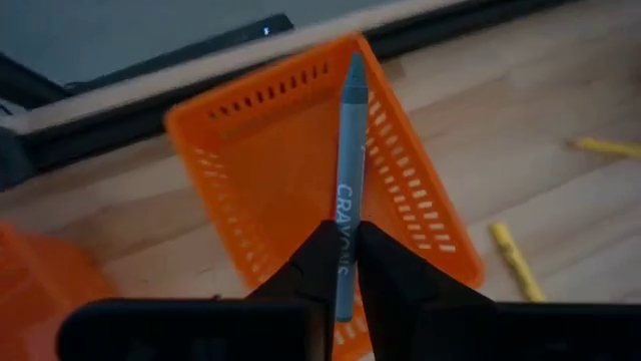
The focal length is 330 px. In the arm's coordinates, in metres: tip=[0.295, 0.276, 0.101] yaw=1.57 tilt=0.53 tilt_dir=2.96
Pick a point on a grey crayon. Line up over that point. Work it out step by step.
Grey crayon: pixel (349, 171)
Spot straight below the gripper: (321, 239)
Gap right in the image: about -0.004 m
Gap up in the image: about 0.020 m
Image right, in the arm's axes = (cos(yaw), sin(yaw)) = (cos(1.57), sin(1.57)) = (0.001, 1.000)
Image up, in the arm's axes = (-sin(yaw), cos(yaw)) = (-1.000, 0.001)
Move = gap right * image right + gap up * image up = -0.004 * (0.001, 1.000) + 0.020 * (-1.000, 0.001) = (-0.020, -0.004) m
Target = tip + move = (0.295, 0.276) + (-0.020, -0.004) = (0.275, 0.272) m
Length of the move = sqrt((-0.020)^2 + (-0.004)^2) = 0.02040 m
Lined up to begin with (within 0.02 m)? 0.02040 >= 0.02, so no
